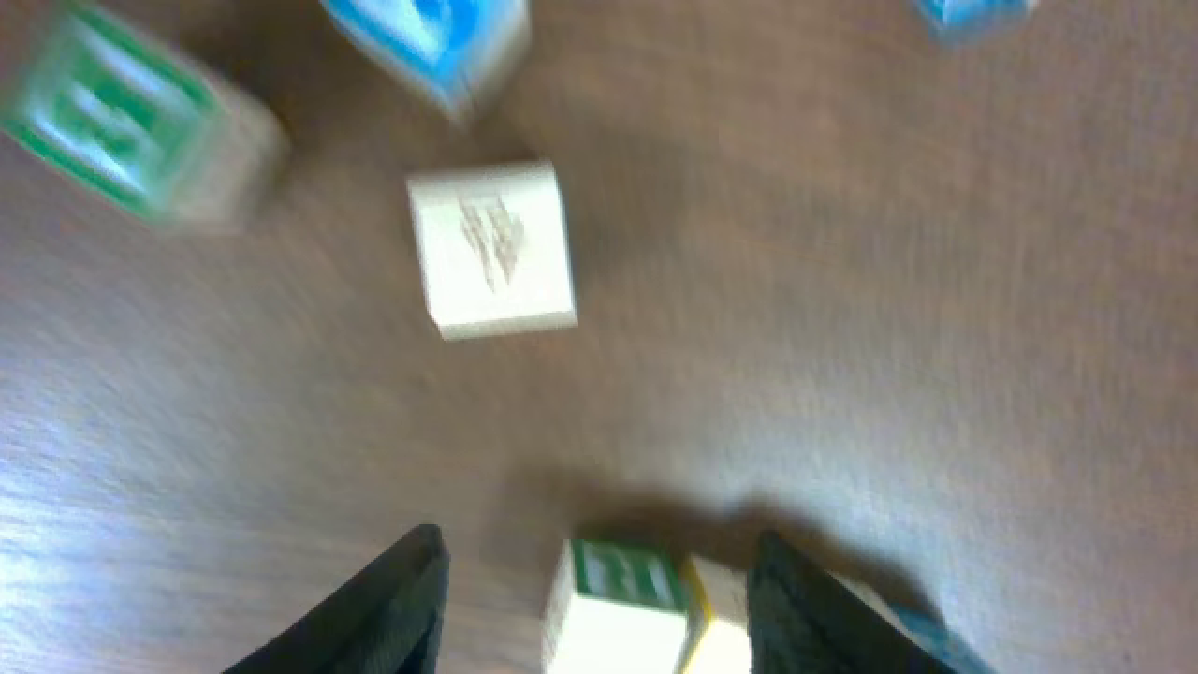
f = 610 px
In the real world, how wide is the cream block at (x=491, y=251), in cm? 3.1
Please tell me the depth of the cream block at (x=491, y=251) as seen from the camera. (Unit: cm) 12.7
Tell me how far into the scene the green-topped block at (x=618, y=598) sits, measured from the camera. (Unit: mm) 150
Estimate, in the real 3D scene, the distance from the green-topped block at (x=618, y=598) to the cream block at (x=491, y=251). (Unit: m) 0.090
